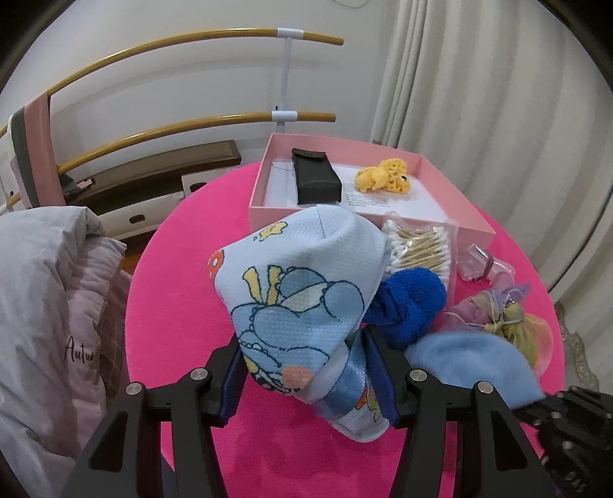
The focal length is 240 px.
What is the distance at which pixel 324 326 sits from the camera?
88 millimetres

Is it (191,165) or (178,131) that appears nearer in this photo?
(178,131)

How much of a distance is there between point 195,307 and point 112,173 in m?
1.474

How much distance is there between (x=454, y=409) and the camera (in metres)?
0.061

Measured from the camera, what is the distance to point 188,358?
0.523ft

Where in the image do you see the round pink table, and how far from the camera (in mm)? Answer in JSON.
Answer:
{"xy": [184, 307], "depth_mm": 191}

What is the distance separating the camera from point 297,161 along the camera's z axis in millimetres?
334

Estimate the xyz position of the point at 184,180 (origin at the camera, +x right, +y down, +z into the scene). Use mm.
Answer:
(-648, -447, 1095)

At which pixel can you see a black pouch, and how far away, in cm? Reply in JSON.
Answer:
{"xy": [316, 178], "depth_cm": 29.6}

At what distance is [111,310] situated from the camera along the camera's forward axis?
51.0 cm

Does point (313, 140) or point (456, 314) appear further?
point (313, 140)

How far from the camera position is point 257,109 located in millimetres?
1267

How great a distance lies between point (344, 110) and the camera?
1495 mm

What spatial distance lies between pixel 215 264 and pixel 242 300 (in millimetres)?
21

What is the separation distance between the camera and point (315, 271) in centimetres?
8.7

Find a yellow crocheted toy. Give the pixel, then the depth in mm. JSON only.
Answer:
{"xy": [383, 177], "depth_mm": 325}

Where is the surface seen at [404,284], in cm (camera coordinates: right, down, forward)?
(6.6, 1.3, 15.8)

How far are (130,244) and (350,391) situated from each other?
1601 mm

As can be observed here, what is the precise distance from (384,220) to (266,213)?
0.110 metres

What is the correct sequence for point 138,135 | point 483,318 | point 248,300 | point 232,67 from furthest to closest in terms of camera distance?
1. point 232,67
2. point 138,135
3. point 483,318
4. point 248,300

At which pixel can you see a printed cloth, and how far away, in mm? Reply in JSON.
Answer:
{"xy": [299, 291], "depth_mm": 86}

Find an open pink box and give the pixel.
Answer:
[261,191]
